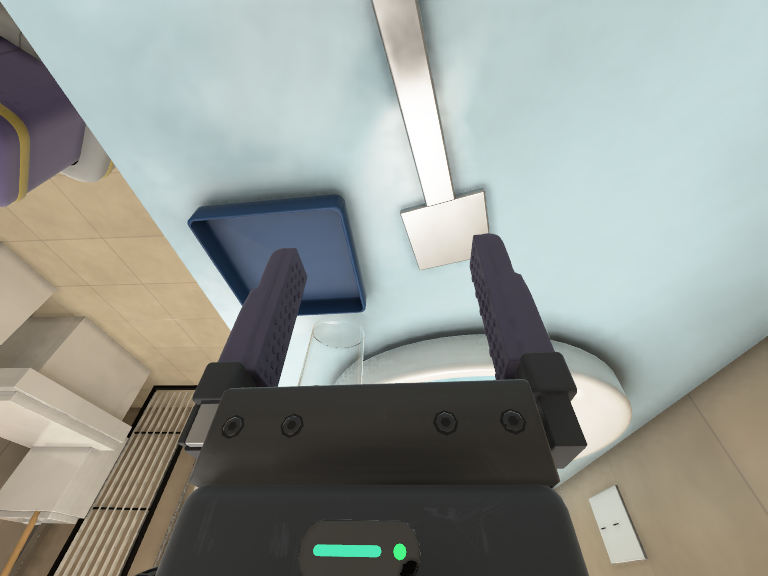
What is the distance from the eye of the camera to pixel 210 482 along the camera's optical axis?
0.060m

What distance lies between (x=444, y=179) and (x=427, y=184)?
0.043ft

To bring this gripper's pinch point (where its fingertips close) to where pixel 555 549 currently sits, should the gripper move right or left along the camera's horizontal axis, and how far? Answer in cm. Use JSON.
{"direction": "right", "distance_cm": 2.6}

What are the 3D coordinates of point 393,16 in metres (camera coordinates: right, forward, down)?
(0.005, 0.171, -0.146)

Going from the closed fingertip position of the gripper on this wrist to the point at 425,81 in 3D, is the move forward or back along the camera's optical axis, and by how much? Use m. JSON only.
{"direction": "forward", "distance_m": 0.062}

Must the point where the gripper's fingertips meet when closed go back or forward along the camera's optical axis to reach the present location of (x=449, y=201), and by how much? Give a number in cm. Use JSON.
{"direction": "forward", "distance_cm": 12.6}

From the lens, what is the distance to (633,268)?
1.016 ft

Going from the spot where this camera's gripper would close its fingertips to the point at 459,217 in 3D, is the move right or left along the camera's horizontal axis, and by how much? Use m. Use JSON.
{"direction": "right", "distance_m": 0.063}

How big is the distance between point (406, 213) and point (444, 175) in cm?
4.5

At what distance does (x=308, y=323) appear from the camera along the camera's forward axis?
388mm

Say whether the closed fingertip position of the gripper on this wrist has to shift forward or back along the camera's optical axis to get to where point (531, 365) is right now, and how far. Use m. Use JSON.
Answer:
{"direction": "back", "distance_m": 0.051}

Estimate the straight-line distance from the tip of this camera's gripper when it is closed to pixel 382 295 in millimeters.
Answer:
219

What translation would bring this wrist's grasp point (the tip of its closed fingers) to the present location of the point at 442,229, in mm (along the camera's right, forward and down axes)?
(51, 145, -38)

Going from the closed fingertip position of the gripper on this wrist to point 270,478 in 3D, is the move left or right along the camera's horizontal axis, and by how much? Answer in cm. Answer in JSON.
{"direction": "left", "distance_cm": 2.2}

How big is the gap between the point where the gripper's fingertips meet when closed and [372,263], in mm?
185

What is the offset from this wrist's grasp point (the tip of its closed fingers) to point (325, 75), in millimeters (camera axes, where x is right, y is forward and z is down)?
(-37, 70, -121)

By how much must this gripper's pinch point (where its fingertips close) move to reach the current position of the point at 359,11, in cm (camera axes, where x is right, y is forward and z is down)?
(-1.4, 4.8, -14.2)

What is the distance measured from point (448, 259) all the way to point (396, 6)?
0.188 metres

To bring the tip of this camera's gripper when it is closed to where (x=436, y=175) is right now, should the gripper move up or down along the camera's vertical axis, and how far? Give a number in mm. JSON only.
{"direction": "up", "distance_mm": 71}

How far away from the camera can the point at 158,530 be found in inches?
86.47
